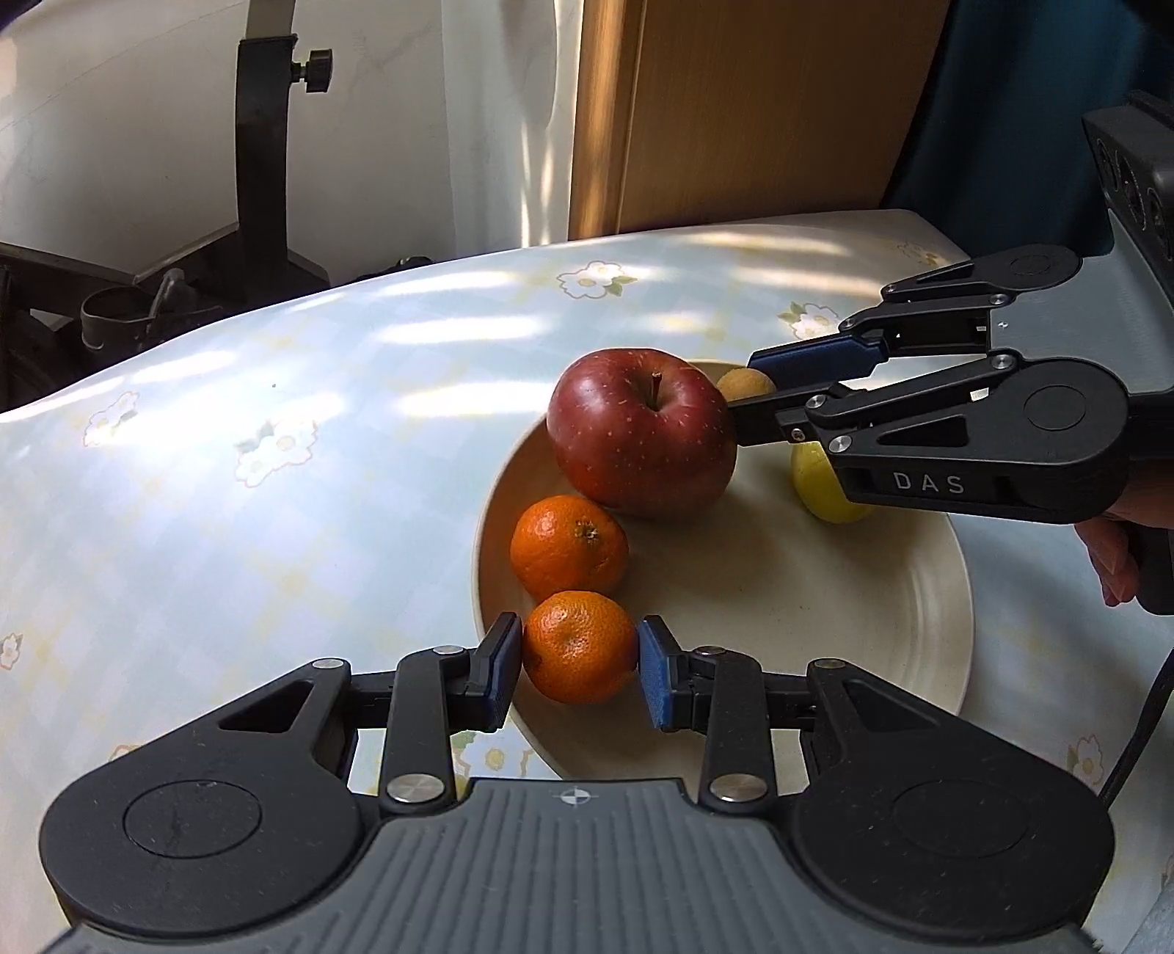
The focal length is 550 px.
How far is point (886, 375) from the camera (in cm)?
28.3
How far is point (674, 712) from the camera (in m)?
0.101
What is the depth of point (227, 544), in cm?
20.1
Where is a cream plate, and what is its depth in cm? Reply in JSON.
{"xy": [916, 630], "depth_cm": 19.0}
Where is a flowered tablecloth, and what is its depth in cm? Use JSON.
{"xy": [257, 454], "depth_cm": 22.7}
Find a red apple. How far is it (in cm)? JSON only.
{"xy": [643, 434], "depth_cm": 17.1}
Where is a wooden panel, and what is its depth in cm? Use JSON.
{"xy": [749, 109], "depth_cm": 31.3}
